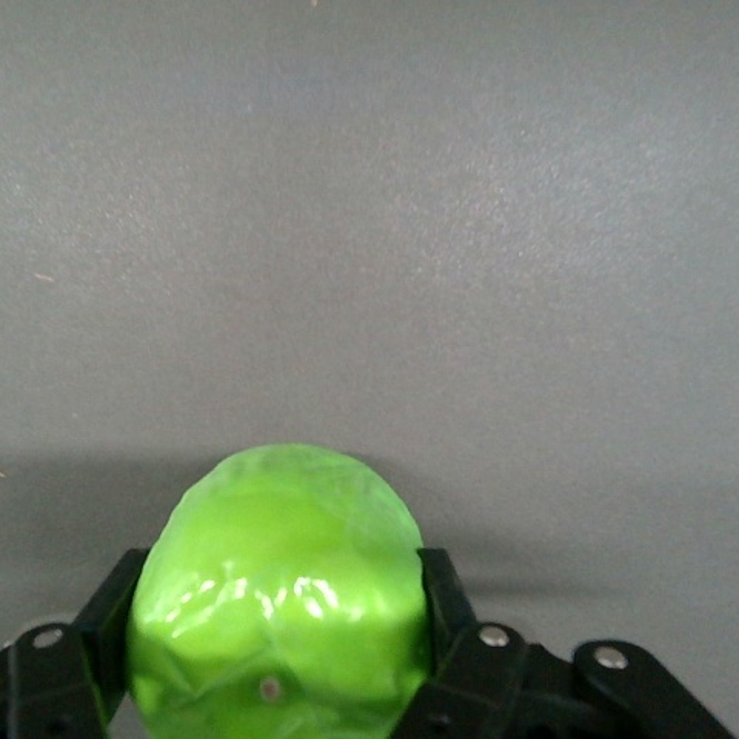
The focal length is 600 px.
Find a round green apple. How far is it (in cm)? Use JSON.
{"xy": [276, 624], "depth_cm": 11.1}
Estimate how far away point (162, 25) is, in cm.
18.2
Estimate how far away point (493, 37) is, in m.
0.179
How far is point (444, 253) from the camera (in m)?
0.180
